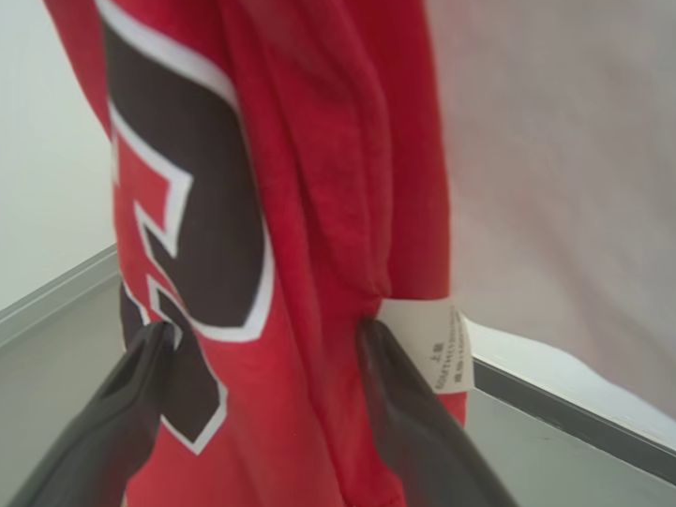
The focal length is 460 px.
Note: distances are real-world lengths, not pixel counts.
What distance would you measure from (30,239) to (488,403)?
681 mm

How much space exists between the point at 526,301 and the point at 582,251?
90 millimetres

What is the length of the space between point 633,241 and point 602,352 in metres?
0.134

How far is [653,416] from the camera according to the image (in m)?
0.494

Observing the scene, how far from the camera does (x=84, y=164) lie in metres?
0.662

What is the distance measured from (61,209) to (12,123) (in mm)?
131

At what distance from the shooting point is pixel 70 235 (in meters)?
0.670

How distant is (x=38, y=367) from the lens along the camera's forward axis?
2.000 ft

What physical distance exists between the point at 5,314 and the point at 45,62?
356mm

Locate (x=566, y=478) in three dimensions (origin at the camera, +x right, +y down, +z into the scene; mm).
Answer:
(264, 258, 517)

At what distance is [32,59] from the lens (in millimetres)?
569

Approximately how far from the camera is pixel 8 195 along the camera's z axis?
22.99 inches

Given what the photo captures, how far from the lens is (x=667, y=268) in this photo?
0.426m

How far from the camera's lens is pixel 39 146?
0.604 meters

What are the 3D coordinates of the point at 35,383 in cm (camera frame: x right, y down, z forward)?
(-42.8, 18.1, 58.2)

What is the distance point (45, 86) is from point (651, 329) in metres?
0.757

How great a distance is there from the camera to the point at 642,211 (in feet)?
1.373

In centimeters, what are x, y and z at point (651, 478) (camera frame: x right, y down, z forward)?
(35.5, 25.3, 51.1)
